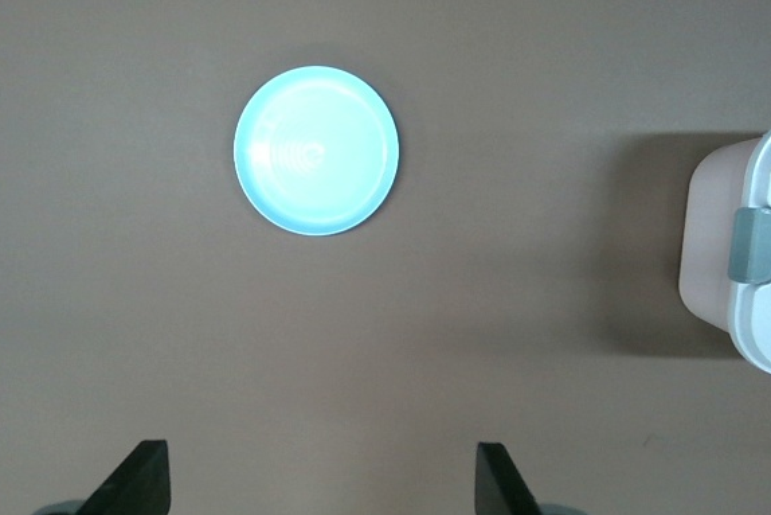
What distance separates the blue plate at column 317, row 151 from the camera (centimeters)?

approx. 59.0 cm

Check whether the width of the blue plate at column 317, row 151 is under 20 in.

yes

